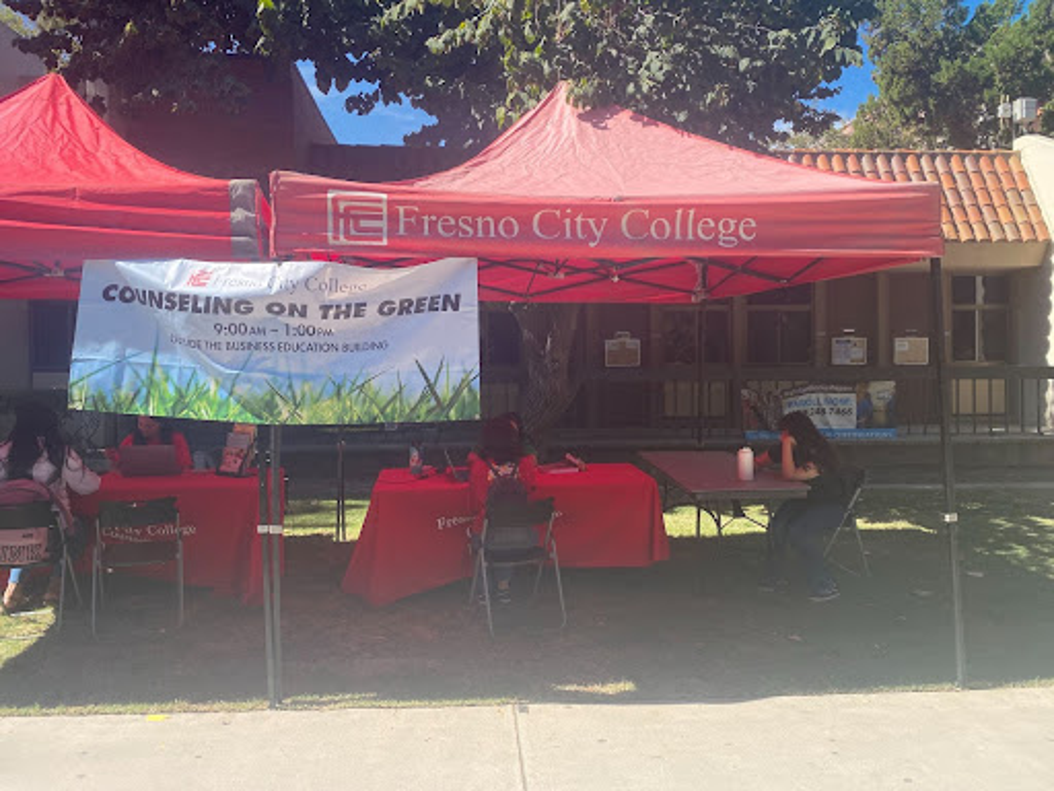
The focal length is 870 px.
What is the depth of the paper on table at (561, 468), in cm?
671.9
